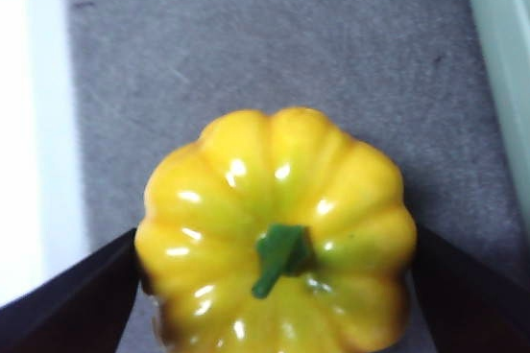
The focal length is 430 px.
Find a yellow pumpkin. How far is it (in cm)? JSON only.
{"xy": [277, 236], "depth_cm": 9.5}
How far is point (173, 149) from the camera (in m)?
0.17
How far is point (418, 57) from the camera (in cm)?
16.5
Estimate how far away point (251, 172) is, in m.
0.10
